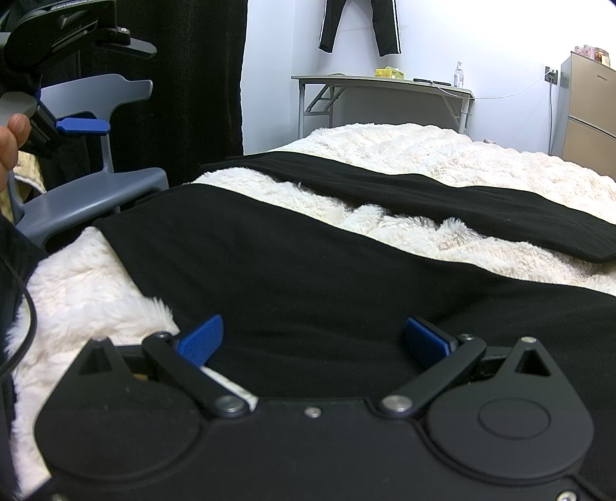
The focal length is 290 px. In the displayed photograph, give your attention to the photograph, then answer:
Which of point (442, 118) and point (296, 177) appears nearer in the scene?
point (296, 177)

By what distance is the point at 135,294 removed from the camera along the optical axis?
0.482ft

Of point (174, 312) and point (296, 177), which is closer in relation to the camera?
point (174, 312)

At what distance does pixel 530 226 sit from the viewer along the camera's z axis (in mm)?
187

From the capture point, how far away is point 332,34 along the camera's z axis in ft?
5.091

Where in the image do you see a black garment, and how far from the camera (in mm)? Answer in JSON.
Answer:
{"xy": [308, 269], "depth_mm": 174}

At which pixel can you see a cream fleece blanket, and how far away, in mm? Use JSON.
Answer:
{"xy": [442, 153], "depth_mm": 438}

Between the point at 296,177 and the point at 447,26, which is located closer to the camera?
the point at 296,177

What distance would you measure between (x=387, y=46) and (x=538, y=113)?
3.285 ft

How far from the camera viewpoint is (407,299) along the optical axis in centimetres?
15.7

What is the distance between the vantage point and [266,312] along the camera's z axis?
5.92 inches

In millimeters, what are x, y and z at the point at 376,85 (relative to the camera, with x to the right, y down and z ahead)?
(349, -904, 1331)

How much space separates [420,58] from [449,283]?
5.944ft

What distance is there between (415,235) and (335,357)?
0.123m

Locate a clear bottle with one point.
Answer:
(457,75)

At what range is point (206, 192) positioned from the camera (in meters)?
0.240

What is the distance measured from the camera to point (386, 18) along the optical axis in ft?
4.224

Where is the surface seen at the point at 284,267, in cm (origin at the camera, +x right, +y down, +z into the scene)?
(-1.6, 0.8, 17.4)

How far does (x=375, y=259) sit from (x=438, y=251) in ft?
0.176

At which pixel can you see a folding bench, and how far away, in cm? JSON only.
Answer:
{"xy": [385, 83], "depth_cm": 123.7}

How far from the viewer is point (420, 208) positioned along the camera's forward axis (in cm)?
22.9
